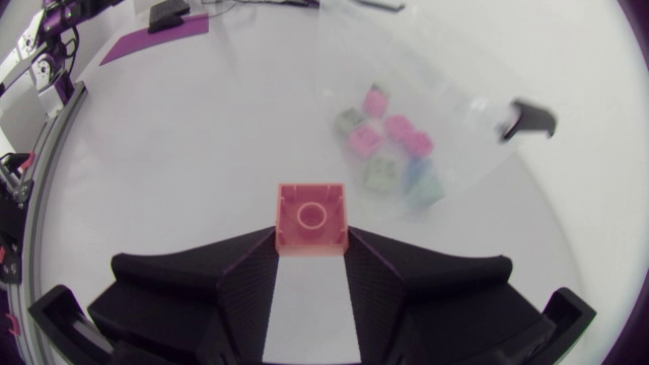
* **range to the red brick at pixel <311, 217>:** 104mm
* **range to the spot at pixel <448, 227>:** 242mm
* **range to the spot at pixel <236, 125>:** 294mm
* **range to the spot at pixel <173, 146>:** 257mm
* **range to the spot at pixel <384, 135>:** 175mm
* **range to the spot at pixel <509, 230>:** 250mm
